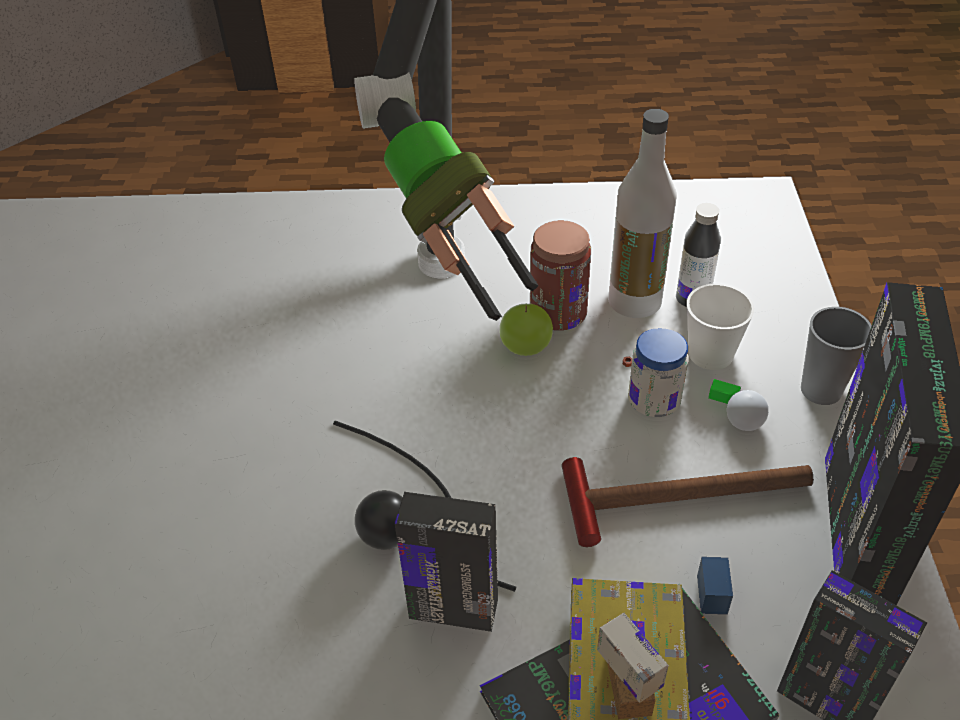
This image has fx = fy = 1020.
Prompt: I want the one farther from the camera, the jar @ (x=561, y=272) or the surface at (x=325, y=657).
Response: The jar @ (x=561, y=272).

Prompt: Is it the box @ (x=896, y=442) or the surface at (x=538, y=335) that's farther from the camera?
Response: The surface at (x=538, y=335).

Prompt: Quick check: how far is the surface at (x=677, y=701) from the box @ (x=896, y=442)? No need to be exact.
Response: ~321 mm.

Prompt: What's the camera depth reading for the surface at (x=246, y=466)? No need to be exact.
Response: ~1252 mm.

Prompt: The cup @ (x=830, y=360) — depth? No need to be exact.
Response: ~1228 mm.

